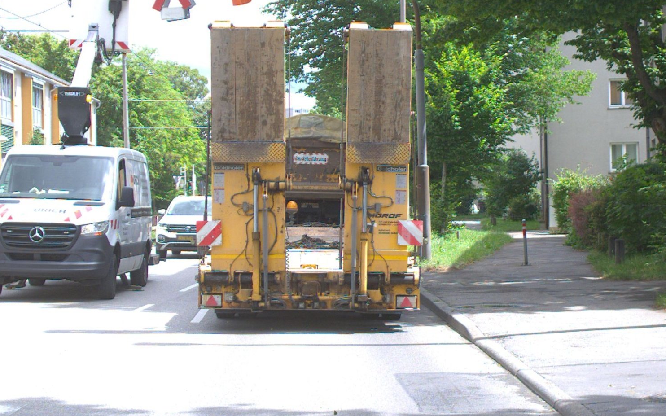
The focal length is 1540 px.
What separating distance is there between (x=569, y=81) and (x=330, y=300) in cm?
3900

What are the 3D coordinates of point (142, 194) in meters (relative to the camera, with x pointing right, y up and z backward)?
(-2.87, 0.21, -23.17)

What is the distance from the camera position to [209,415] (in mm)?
10987

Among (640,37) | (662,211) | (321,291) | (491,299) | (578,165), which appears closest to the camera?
(321,291)

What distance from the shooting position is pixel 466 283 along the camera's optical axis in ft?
84.0

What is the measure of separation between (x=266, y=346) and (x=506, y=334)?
259 centimetres

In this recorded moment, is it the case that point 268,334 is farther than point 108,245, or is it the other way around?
point 108,245

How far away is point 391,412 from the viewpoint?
1108 cm

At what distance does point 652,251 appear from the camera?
29476 millimetres

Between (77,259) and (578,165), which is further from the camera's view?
(578,165)

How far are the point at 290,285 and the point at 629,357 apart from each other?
4470 millimetres

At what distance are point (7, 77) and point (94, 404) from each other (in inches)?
2469

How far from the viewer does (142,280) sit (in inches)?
982

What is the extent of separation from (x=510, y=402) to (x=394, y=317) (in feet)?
22.7

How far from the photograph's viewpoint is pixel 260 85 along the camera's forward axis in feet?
55.1

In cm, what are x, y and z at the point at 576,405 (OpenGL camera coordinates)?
(178, -143, -1124)

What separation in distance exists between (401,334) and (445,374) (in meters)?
4.07

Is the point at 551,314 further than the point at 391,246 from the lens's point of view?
Yes

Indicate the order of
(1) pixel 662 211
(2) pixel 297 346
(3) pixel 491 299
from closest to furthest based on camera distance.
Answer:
(2) pixel 297 346
(3) pixel 491 299
(1) pixel 662 211

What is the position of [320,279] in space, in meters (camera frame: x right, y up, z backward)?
(-0.14, -0.80, -17.16)

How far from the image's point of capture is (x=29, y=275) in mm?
22405

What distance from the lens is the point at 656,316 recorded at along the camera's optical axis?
1774 centimetres

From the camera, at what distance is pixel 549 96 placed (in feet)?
183
